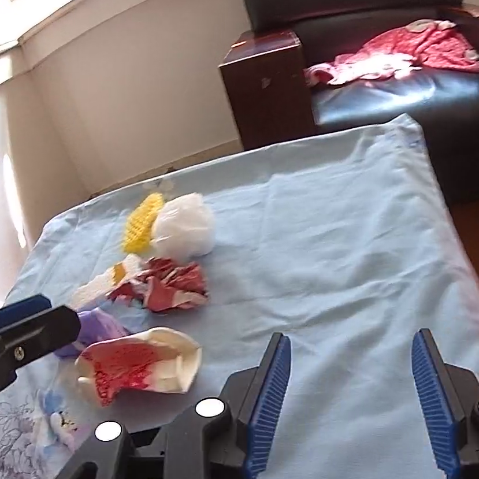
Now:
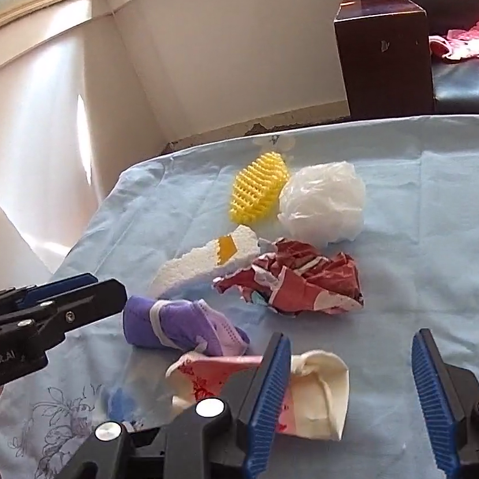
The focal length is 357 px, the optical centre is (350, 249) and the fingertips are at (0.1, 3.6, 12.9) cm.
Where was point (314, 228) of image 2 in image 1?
[173, 247]
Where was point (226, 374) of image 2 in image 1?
[115, 360]
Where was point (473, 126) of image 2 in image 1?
[315, 146]
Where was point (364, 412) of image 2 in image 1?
[208, 375]
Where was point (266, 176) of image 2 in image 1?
[148, 213]
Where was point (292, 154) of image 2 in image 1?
[172, 193]
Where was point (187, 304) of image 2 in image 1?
[88, 312]
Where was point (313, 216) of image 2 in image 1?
[170, 237]
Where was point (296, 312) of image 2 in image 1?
[164, 311]
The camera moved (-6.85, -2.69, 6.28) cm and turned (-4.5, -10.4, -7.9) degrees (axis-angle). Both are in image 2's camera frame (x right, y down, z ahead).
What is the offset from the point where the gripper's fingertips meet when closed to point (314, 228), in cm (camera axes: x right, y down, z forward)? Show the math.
In image 1: (173, 247)
Lens distortion: too large to triangulate
Depth ≈ 21.8 cm
Right of the camera = (x - centre x) · depth / focal length = (314 - 350) · 21.8 / 357 = -2.2 cm
Down from the camera = (y - centre y) · depth / focal length = (228 - 249) · 21.8 / 357 = -1.3 cm
From the fingertips = (right, down, depth) - fingertips = (-2.2, -1.3, 21.8) - (0.1, 3.6, 12.9) = (-2.3, -4.9, 8.9) cm
Between the fingers? no
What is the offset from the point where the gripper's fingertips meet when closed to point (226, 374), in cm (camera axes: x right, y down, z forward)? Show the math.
In image 1: (115, 360)
Lens distortion: large, but it mostly cancels out here
Corrected for the turn = (115, 360) rotated by (4.5, 10.4, 7.9) degrees = (192, 296)
Parallax in y = 296 - 374 = -78 px
Pixels from centre = 296 - 249 = 47 px
Depth = (focal length · move down - pixels from centre · move ahead) / parallax = (357 · (-2.69) - 47 · 6.28) / (-78) = (-960.33 - 295.16) / (-78) = -1255.49 / (-78) = 16.1 cm
Right of the camera ≈ -6.2 cm
Down from the camera ≈ 6.2 cm
From the fingertips = (right, down, depth) - fingertips = (-6.2, 6.2, 16.1) - (0.1, 3.6, 12.9) = (-6.3, 2.6, 3.2) cm
Between the fingers? no
